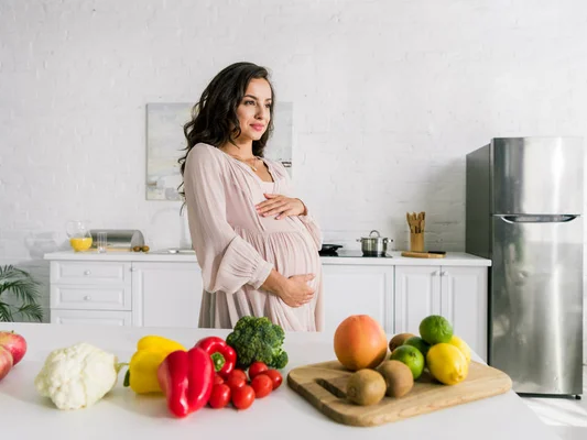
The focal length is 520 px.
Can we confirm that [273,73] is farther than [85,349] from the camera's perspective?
Yes

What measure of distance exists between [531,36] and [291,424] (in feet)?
13.5

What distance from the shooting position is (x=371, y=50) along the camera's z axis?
418cm

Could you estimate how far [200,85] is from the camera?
14.0 ft

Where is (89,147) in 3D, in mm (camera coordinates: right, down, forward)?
(-1679, -594, 4322)

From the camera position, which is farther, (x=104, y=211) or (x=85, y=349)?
(x=104, y=211)

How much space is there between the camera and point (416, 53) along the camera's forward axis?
4163 millimetres

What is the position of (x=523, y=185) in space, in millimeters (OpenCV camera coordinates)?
(1491, -225, 3395)

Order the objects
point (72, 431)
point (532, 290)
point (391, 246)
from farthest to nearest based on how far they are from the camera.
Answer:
point (391, 246)
point (532, 290)
point (72, 431)

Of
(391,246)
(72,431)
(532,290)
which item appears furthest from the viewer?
(391,246)

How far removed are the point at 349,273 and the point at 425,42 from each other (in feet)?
6.50

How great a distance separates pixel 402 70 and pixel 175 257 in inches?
90.0

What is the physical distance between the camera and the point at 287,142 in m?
4.22

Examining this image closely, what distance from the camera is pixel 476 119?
4.14m

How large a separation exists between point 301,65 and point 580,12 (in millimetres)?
2208

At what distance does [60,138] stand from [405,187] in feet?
9.40

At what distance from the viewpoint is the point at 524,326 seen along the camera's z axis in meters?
3.43

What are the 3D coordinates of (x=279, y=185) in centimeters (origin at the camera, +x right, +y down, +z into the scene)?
(-5, -13, 200)

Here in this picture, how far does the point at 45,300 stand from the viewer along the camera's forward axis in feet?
14.4

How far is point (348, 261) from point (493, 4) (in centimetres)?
238

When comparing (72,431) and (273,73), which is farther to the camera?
(273,73)

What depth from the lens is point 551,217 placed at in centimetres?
342

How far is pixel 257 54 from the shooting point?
4.23m
